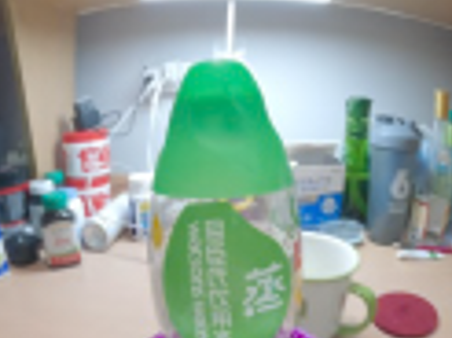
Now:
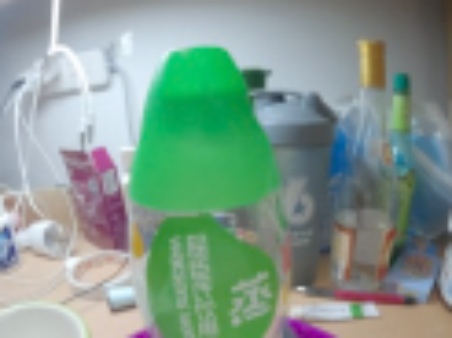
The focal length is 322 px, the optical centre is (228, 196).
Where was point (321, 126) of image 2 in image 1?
[414, 140]
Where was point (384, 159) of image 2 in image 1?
[444, 164]
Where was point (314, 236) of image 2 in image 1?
[406, 208]
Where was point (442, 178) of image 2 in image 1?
out of view
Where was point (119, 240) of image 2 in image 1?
hidden
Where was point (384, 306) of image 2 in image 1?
[445, 254]
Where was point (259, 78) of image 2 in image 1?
[366, 104]
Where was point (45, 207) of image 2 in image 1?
hidden
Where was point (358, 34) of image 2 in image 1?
[412, 74]
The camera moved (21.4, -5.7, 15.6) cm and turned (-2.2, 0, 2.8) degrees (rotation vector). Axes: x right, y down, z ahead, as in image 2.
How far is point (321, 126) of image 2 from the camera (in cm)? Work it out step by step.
In image 1: (414, 140)
Lens distortion: too large to triangulate
Estimated depth ≈ 29.5 cm
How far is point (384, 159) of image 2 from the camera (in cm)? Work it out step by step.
In image 1: (444, 164)
Lens distortion: too large to triangulate
Estimated depth ≈ 30.6 cm
